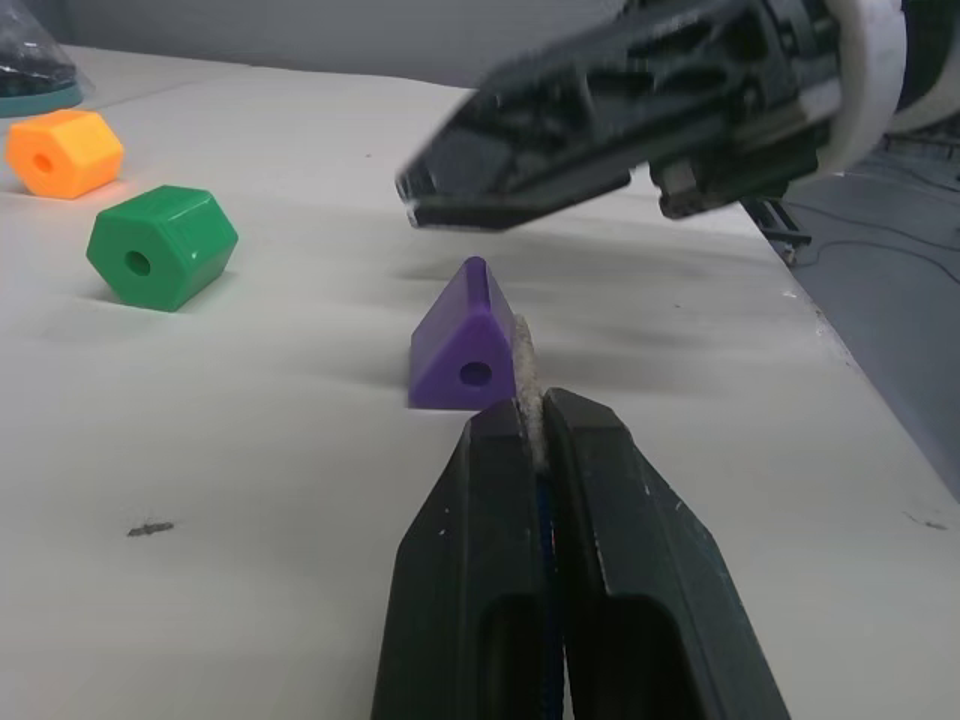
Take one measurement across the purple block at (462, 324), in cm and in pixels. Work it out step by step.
True size ≈ 3.8 cm
Edges: (462, 264), (462, 410)
Size in the image = 410 - 264 = 146 px
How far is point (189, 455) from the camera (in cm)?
12.7
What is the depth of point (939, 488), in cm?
13.8
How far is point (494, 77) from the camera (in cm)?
11.7
